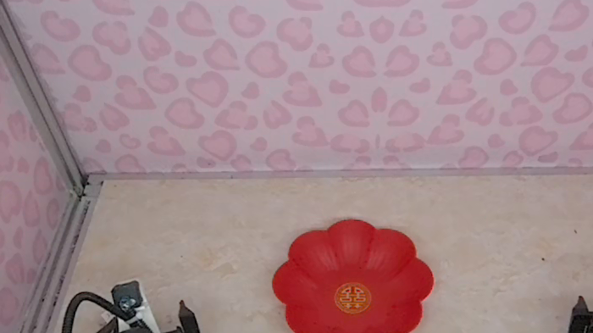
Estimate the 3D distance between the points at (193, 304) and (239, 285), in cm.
8.1
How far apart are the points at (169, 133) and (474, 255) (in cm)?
61.0
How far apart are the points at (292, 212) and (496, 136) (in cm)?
41.4
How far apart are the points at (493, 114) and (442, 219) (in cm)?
21.7
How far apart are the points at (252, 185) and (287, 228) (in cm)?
13.2
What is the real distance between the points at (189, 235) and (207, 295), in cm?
13.8
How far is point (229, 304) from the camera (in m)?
1.05
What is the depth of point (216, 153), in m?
1.23
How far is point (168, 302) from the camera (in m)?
1.06
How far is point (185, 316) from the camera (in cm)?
85.4
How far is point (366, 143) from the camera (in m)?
1.22
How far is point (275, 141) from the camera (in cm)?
121.0
